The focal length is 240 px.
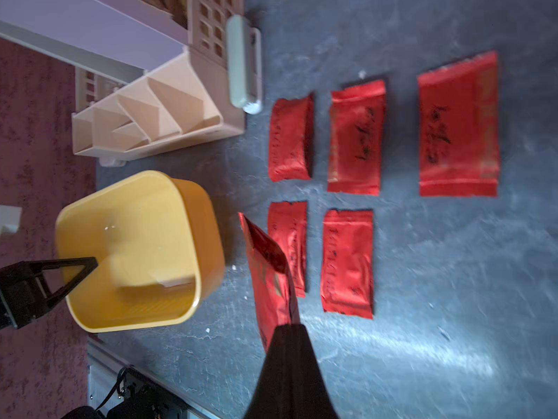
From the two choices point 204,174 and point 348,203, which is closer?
point 348,203

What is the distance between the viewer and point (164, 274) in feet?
1.195

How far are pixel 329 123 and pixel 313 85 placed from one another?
0.050 metres

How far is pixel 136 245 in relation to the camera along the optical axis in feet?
1.232

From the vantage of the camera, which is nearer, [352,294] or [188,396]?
[352,294]

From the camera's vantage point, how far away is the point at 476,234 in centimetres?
19.7

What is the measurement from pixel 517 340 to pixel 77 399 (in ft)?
2.976

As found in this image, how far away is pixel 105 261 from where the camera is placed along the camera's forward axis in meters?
0.383

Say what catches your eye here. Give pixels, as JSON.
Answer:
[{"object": "sixth tea bag", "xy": [266, 276]}]

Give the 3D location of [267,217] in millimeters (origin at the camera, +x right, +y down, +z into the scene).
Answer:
(-15, 9, 321)

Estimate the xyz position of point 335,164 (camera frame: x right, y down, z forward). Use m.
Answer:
(0.062, -0.045, 0.254)

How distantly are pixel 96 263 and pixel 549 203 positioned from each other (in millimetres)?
529

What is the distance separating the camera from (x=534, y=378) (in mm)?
176

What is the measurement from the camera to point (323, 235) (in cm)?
26.8

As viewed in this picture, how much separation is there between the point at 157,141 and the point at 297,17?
0.869ft

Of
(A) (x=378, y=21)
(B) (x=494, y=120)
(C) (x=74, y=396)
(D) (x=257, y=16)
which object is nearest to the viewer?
(B) (x=494, y=120)

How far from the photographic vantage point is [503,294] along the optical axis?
0.186 meters

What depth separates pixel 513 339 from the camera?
0.183 m
